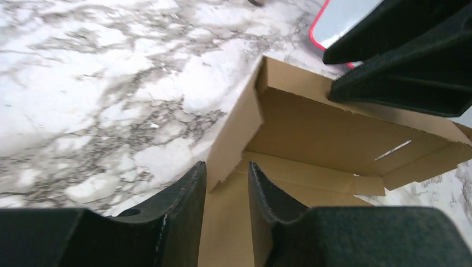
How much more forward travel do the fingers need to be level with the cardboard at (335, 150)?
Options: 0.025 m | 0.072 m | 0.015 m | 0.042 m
0.072 m

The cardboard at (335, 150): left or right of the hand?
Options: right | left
right

